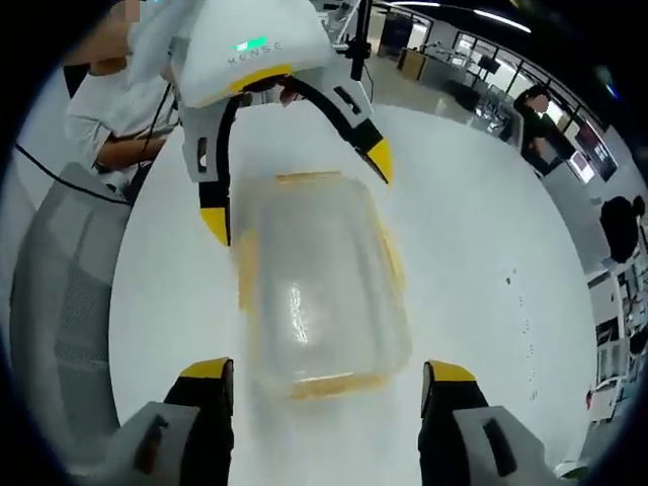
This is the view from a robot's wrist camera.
estimated depth of point (313, 168) ... 29 centimetres.
closest to lens, point (455, 294) or point (385, 132) ... Point (455, 294).
depth of point (256, 228) ... 24 centimetres.
distance from camera to point (272, 399) ... 16 centimetres.
depth reading for point (181, 363) ... 17 centimetres.
point (183, 276) z distance from camera ... 21 centimetres.
